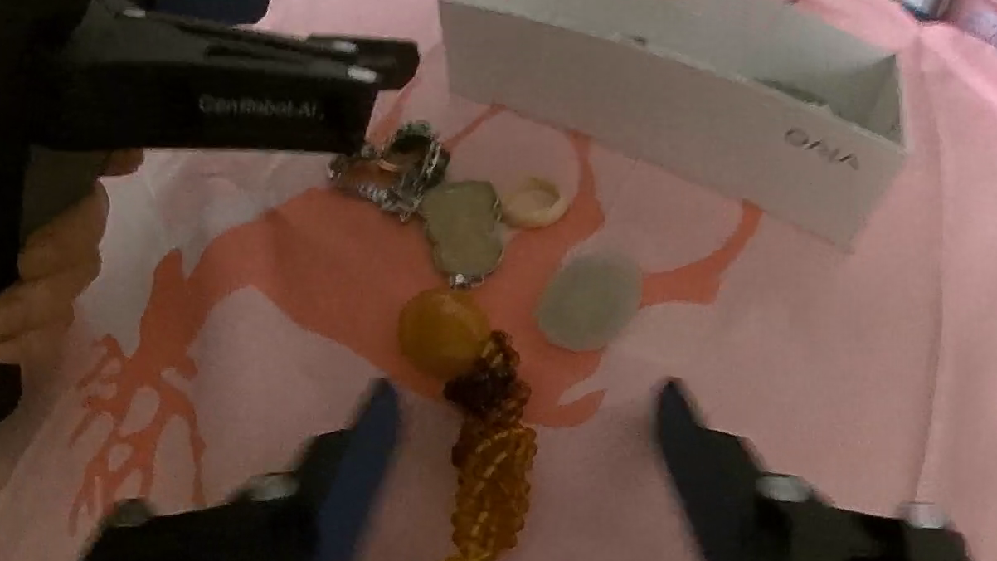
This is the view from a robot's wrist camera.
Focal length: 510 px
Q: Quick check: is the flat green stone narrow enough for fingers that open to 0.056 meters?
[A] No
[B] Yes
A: [B]
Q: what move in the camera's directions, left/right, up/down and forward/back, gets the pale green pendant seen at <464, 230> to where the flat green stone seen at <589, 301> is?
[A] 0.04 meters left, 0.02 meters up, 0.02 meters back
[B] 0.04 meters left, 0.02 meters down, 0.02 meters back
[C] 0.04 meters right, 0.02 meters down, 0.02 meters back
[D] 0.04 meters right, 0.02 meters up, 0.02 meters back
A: [C]
